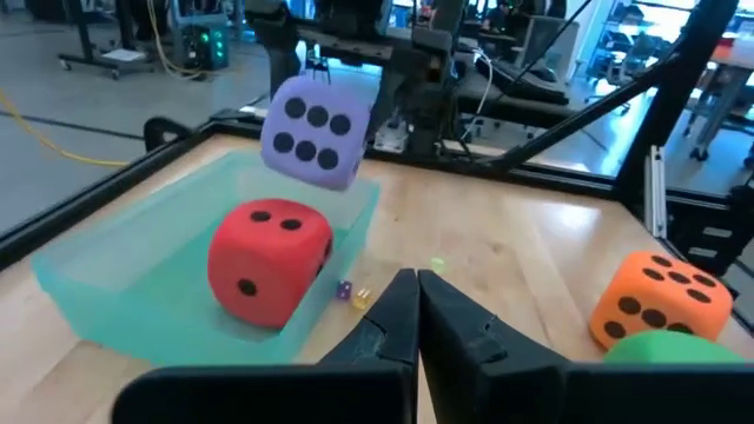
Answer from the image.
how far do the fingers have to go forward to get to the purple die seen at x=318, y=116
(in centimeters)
21.7cm.

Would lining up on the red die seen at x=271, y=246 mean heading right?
Nope.

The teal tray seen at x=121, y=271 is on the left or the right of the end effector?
Left.

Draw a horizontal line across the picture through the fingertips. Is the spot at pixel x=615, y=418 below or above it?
Below.

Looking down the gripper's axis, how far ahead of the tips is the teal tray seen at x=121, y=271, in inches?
7.9in.

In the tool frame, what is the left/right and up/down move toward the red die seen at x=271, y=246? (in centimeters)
Left by 9.0cm, down by 6.1cm.

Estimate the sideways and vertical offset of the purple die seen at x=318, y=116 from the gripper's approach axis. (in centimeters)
Left by 6.0cm, up by 2.7cm.

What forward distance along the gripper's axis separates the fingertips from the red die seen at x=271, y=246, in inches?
6.3in.

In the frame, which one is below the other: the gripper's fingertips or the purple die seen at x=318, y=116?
The gripper's fingertips.

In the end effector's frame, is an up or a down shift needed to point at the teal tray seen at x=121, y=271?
Down.

